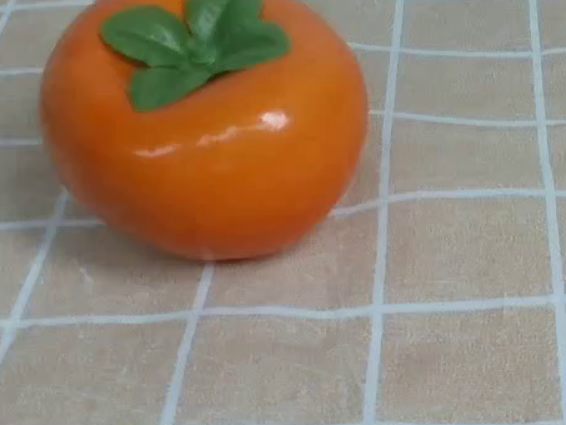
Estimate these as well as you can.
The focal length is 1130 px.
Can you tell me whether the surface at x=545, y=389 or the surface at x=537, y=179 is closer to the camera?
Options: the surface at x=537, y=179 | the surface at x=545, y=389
the surface at x=545, y=389
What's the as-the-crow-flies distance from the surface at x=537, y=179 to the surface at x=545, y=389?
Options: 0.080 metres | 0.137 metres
0.080 metres
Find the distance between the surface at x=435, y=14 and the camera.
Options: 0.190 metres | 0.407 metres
0.407 metres
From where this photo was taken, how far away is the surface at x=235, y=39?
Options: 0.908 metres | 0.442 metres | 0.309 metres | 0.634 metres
0.309 metres
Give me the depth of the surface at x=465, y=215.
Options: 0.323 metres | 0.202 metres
0.323 metres
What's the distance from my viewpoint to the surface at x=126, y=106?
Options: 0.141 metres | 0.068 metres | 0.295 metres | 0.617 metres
0.295 metres
